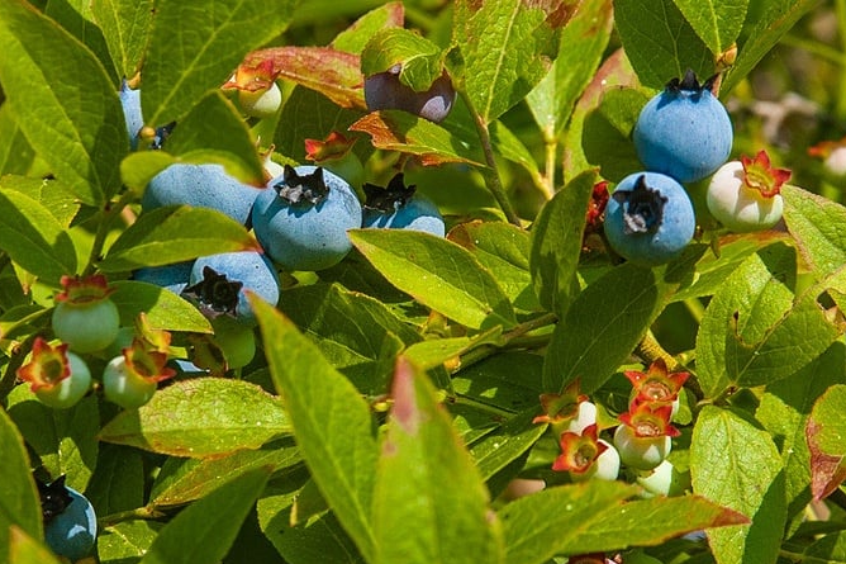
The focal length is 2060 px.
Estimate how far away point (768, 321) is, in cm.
18.5
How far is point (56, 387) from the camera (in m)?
0.170
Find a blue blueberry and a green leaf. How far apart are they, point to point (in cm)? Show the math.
Blue blueberry: at (200, 190), depth ~ 18.1 cm
Green leaf: at (431, 527), depth ~ 14.1 cm
Gap in the image plane ~ 3.6 cm
Depth gap = 18.1 - 14.1 = 4.0 cm
Distance = sqrt(gap in the image plane**2 + depth gap**2) = sqrt(3.6**2 + 4.0**2) = 5.4 cm
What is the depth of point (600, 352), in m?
0.179
